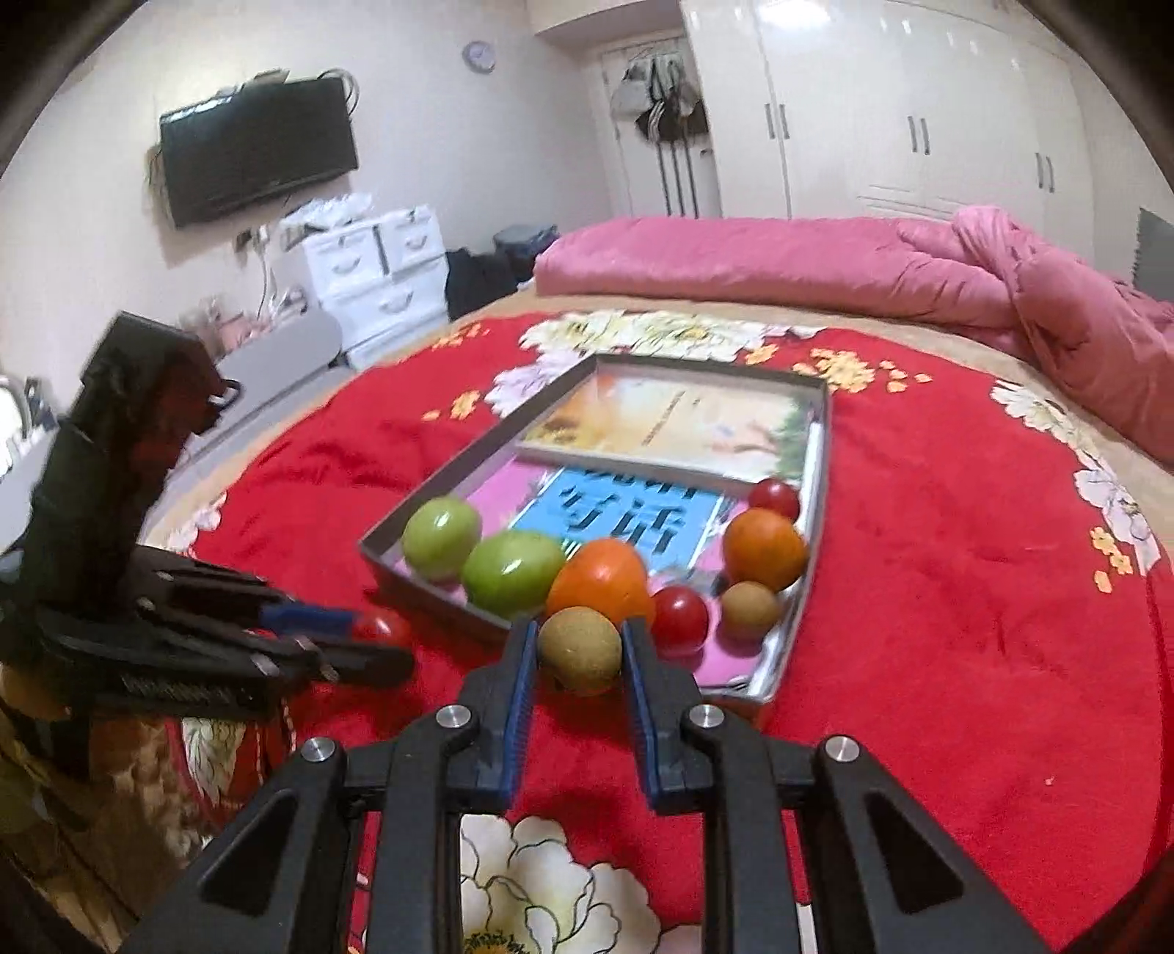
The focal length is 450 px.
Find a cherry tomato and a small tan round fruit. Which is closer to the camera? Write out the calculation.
Cherry tomato: at (772, 494), depth ≈ 23.0 cm
Small tan round fruit: at (580, 650), depth ≈ 10.9 cm
Compare the depths: 10.9 < 23.0
Answer: small tan round fruit
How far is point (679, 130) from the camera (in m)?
2.25
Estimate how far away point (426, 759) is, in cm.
6.4
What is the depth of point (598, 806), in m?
0.14
